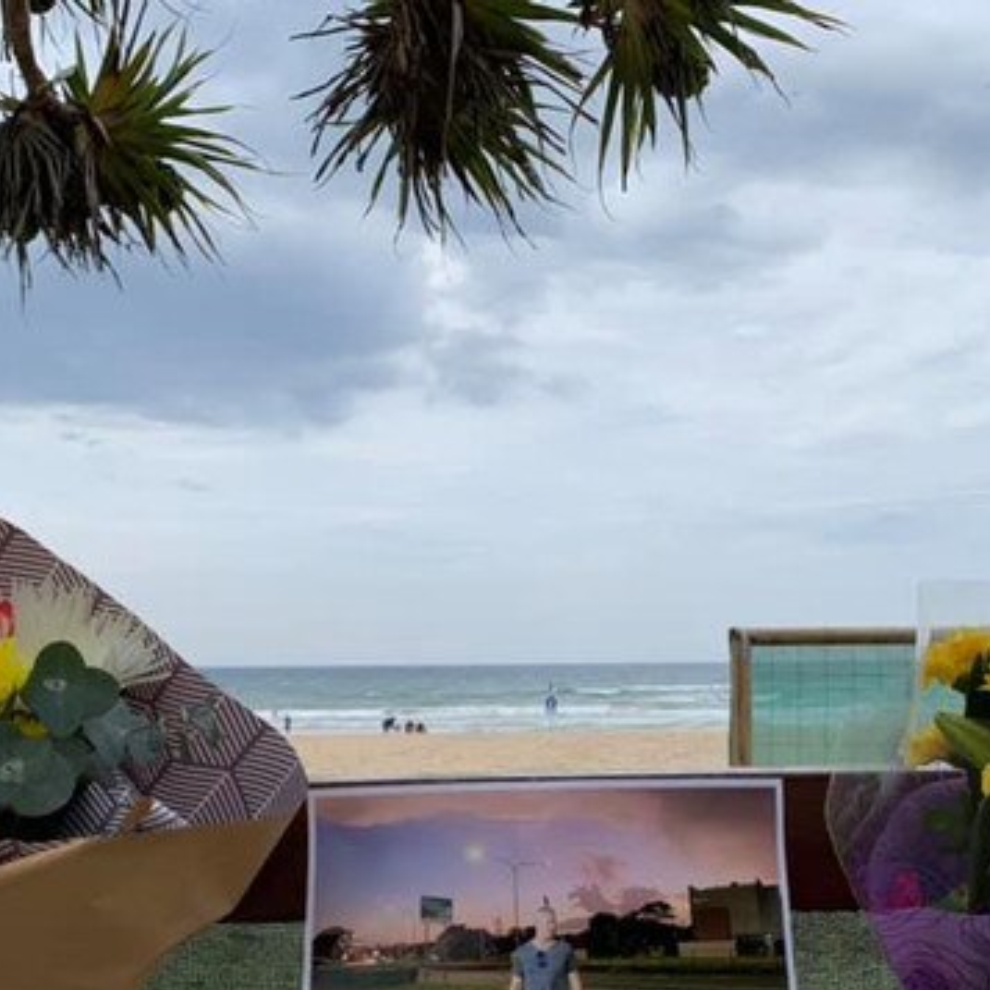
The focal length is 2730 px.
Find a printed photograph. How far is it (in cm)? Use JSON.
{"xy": [550, 952], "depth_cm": 193.4}
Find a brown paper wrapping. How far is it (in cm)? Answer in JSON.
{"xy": [42, 908], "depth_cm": 139.9}
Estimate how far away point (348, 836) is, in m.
1.97
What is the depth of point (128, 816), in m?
1.42
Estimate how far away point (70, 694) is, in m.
1.43
